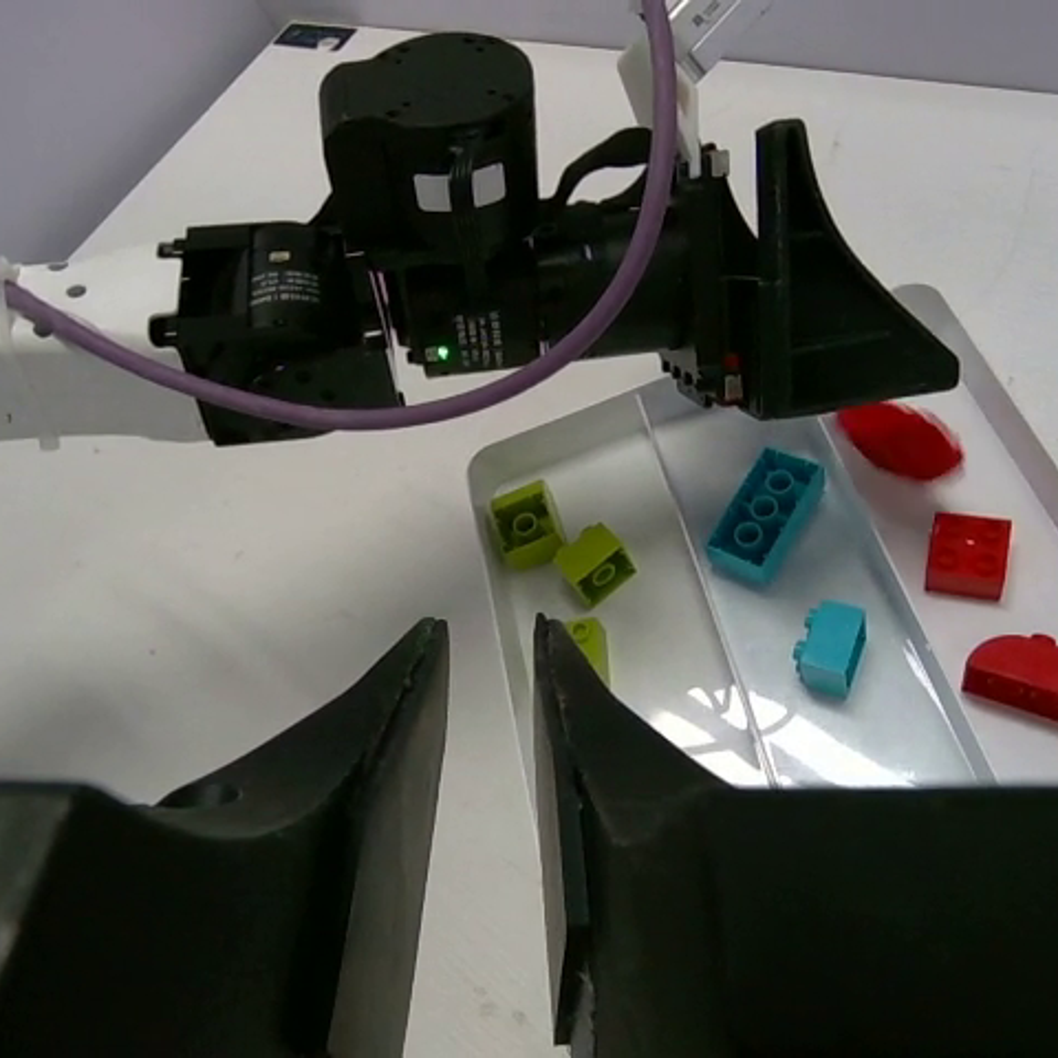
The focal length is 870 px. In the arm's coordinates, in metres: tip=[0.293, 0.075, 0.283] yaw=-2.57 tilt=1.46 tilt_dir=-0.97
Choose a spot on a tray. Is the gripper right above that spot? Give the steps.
Tray: pixel (880, 737)
Going straight down, the gripper lands at: (720, 906)
Offset right in the image ≈ 0.077 m
Offset up in the image ≈ 0.064 m
Image right, in the arm's axes = (cos(yaw), sin(yaw)) = (cos(-2.57), sin(-2.57)) = (-0.841, -0.541)
Image up, in the arm's axes = (-sin(yaw), cos(yaw)) = (0.541, -0.841)
Move = offset right × image right + offset up × image up = 0.077 × (-0.841, -0.541) + 0.064 × (0.541, -0.841) = (-0.030, -0.095) m
Target = tip + move = (0.293, 0.075) + (-0.030, -0.095) = (0.263, -0.020) m
Length of the move = √((-0.030)² + (-0.095)²) = 0.100 m
Lined up (within 0.02 m)? 0.100 ≥ 0.02, so no
